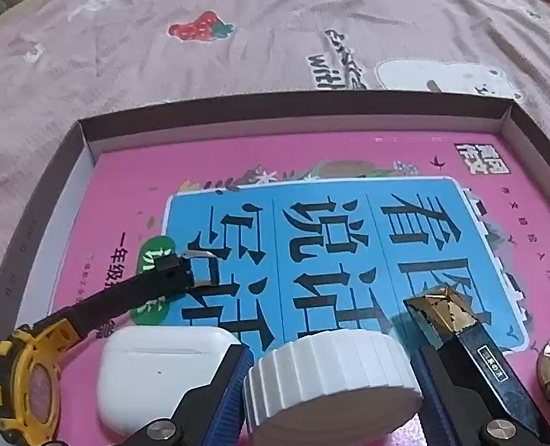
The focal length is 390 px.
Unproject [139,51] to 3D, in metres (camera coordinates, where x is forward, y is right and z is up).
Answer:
(0.354, -0.143, 0.175)

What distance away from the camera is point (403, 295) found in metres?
0.165

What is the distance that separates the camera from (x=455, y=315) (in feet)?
0.437

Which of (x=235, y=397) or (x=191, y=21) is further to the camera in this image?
(x=191, y=21)

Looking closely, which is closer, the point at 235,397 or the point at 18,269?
the point at 235,397

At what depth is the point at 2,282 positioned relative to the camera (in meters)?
0.151

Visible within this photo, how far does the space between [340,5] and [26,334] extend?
45.4cm

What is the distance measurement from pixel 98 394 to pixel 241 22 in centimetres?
38.4

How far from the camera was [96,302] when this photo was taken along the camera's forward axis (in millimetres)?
146

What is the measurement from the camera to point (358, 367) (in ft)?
0.274

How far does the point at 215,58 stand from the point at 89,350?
27.7cm

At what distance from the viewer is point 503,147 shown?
0.236 m

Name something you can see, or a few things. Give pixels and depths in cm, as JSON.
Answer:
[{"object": "white earbud case", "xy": [153, 377], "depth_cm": 12.6}, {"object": "shallow grey tray", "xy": [292, 102], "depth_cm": 23.7}, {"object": "yellow watch", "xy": [24, 389], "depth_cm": 10.9}, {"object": "white ribbed round lid", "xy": [336, 389], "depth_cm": 8.0}]

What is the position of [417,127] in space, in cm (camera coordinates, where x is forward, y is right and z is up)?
(24.7, 9.5, 6.6)

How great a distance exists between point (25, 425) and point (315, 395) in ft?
0.346

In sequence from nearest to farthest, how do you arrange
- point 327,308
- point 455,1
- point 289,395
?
point 289,395 → point 327,308 → point 455,1

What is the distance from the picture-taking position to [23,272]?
0.166 metres

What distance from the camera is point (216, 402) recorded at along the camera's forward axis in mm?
88
